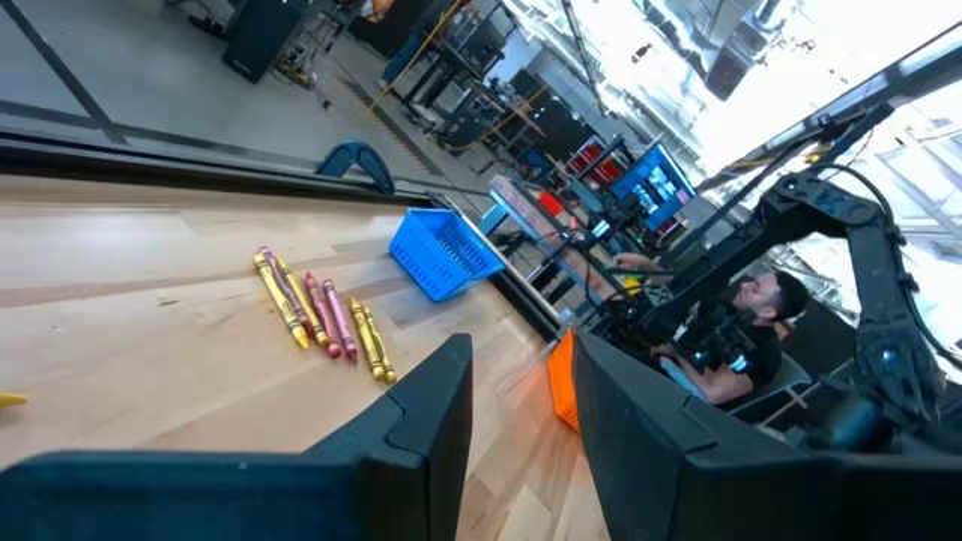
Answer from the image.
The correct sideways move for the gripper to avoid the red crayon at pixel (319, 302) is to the right.
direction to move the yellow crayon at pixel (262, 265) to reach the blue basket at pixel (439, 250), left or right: right
